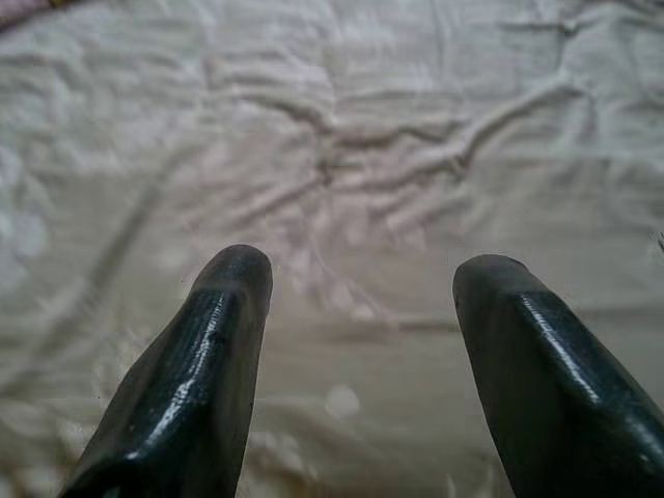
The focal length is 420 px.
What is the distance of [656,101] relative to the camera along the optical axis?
0.436 m

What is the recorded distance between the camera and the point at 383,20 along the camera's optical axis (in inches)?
21.08

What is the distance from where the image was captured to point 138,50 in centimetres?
50.4

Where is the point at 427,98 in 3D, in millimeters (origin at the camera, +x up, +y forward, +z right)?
(161, 448, 105)

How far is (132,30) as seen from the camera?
528mm

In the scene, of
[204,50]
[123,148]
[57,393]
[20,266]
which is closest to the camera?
[57,393]

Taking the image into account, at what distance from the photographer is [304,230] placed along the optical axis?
0.355 meters

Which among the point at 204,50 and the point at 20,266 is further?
the point at 204,50

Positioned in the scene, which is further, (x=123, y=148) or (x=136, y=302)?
(x=123, y=148)

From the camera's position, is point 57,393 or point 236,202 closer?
point 57,393

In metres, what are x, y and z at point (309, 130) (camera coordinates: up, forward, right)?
(0.119, 0.423, -0.021)

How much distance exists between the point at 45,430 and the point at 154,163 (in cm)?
23.6

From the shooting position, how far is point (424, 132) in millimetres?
418

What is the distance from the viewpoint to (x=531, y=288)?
7.5cm

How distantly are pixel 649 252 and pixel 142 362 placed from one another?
395 millimetres

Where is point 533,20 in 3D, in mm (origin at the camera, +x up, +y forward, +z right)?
(291, 527, 261)

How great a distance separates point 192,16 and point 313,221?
1.237ft

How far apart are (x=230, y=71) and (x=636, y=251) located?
44.2cm

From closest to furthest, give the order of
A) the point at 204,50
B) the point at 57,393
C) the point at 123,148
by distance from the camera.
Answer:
the point at 57,393
the point at 123,148
the point at 204,50

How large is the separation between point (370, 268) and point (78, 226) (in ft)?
0.824

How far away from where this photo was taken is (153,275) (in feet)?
1.091

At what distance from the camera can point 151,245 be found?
1.142 ft

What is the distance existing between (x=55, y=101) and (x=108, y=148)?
0.350ft
